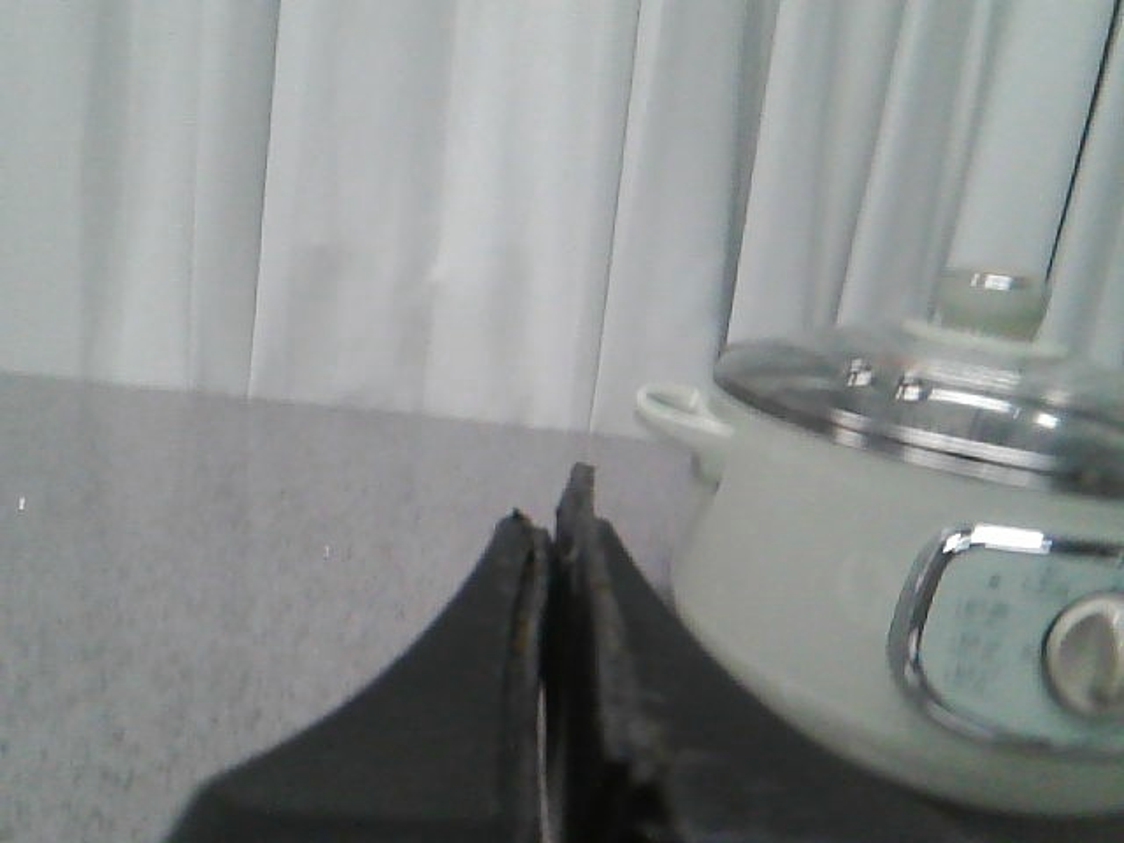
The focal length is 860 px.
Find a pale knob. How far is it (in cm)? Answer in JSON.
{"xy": [1082, 659], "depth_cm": 28.8}
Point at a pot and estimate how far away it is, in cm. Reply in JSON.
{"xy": [900, 566], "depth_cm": 31.1}
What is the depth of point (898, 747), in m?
0.319
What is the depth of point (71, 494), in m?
0.536
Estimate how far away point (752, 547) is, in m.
0.355
